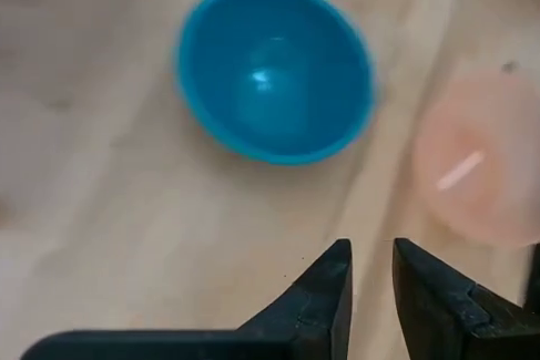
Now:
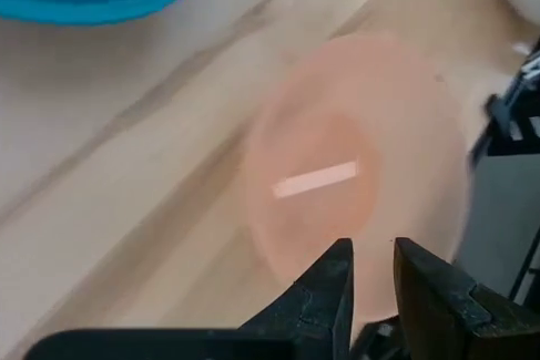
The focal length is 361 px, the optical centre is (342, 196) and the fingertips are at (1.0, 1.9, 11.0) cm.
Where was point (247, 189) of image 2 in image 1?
[423, 192]
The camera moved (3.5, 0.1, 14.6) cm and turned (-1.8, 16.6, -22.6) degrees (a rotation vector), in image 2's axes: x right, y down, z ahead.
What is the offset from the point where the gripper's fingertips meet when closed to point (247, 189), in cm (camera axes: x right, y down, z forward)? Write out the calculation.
In image 1: (423, 192)
Lens distortion: small
With the camera's turn undone = (423, 192) rotated by (1.8, -16.6, 22.6) degrees = (317, 192)
Shift in x = 317 - 247 = 70 px
Pixels from centre = 317 - 342 = -25 px
Depth = (focal length * move right - pixels from centre * move ahead) / shift = (361 * 3.5 - (-25) * 14.6) / 70 = (1263.5 - (-365)) / 70 = 1628.5 / 70 = 23.3 cm
Right of the camera = (x - centre x) * depth / focal length = (247 - 342) * 23.3 / 361 = -6.1 cm
Down from the camera = (y - centre y) * depth / focal length = (189 - 196) * 23.3 / 361 = -0.5 cm
Offset = (right, down, depth) - fingertips = (-6.1, -0.5, 23.3) - (1.0, 1.9, 11.0) = (-7.1, -2.4, 12.3) cm
Would the fingertips close on that exact spot? no
